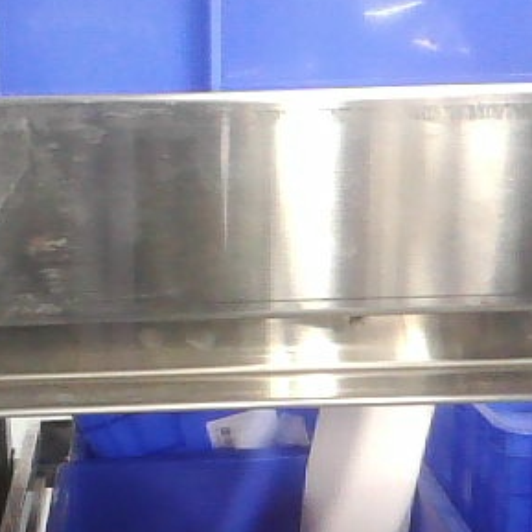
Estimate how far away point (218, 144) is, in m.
0.269
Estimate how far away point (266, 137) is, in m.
0.268
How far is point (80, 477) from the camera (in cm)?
89.1
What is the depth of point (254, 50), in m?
0.276
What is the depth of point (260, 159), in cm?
27.0
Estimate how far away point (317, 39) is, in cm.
27.6
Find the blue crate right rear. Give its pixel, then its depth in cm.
(494, 457), 101.3 cm
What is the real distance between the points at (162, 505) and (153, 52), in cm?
68.1
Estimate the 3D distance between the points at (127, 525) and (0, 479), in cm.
40.3
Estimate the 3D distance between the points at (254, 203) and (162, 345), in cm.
6.7
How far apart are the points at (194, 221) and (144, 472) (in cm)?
65.0
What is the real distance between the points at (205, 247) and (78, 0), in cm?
8.3
